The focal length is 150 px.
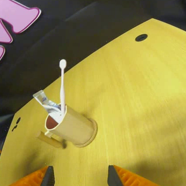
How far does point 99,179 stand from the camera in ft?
0.789

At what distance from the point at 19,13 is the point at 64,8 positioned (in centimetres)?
18.9

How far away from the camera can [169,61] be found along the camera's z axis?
0.329 meters

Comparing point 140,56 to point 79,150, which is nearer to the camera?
point 79,150

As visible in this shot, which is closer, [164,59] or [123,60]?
[164,59]

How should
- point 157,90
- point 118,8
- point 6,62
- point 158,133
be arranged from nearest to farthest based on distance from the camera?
point 158,133
point 157,90
point 118,8
point 6,62

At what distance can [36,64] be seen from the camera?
666mm

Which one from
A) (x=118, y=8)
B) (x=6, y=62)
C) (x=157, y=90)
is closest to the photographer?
(x=157, y=90)

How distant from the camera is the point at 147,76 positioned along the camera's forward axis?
1.158 feet

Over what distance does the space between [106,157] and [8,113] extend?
2.876 feet

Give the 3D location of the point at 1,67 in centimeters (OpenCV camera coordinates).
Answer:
(-46.2, -16.1, 61.2)

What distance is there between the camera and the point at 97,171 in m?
0.258

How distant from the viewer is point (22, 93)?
78.1 centimetres

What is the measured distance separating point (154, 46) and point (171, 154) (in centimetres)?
36.3

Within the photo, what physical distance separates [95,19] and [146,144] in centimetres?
56.9

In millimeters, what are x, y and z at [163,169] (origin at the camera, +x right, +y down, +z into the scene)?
(125, 138, 182)

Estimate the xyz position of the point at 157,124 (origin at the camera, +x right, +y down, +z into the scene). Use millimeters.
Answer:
(128, 66, 250)

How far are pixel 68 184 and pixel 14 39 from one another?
2.165 ft

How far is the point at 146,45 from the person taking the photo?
43.8 cm

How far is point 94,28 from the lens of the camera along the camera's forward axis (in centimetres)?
58.0

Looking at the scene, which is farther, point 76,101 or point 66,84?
point 66,84

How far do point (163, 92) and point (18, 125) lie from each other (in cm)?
79.9

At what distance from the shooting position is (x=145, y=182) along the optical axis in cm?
9.4
